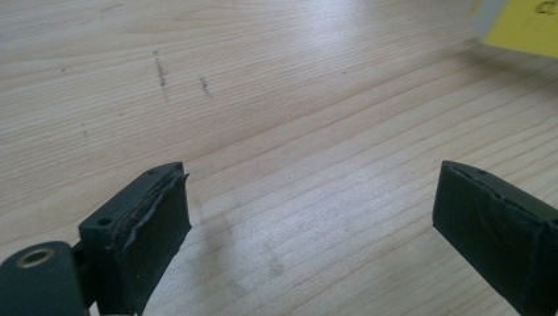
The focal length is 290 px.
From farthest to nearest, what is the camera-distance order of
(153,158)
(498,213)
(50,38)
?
(50,38)
(153,158)
(498,213)

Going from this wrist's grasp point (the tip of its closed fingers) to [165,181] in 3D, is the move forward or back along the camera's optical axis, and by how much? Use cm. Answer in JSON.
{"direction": "back", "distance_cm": 3.4}

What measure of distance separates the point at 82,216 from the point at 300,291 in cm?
9.6

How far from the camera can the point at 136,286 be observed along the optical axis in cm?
6.5

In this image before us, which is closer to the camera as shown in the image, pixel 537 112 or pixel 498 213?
pixel 498 213

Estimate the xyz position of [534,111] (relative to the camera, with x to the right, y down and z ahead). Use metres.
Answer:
(0.134, -0.025, 0.148)

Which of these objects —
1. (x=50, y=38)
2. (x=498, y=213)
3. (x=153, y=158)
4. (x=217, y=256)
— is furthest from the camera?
(x=50, y=38)

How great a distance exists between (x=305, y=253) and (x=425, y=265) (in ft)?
0.155

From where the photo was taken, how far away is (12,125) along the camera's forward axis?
145mm

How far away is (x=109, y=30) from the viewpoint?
18.0cm

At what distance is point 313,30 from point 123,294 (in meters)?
0.169

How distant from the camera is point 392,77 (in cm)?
15.9

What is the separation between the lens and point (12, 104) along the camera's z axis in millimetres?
151

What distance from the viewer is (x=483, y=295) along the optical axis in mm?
107

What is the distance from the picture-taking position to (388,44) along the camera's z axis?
0.173 m

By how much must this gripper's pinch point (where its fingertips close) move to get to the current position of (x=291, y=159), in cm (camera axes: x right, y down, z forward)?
(-0.4, -0.7, 2.0)

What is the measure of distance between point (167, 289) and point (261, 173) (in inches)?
2.33

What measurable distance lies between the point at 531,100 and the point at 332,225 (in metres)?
0.131

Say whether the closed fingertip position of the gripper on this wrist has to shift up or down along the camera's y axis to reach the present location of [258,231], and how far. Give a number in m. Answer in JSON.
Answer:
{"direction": "down", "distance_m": 0.023}

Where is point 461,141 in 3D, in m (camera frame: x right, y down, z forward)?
(0.089, -0.008, 0.139)

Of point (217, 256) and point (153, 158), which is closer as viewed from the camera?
point (217, 256)

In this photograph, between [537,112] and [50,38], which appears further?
[50,38]

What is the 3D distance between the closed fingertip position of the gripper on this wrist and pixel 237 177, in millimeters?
33

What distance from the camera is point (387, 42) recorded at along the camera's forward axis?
0.173 metres

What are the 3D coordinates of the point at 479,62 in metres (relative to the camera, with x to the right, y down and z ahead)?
(0.117, -0.056, 0.165)

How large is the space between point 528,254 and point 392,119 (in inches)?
3.68

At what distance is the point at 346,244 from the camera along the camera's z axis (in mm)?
115
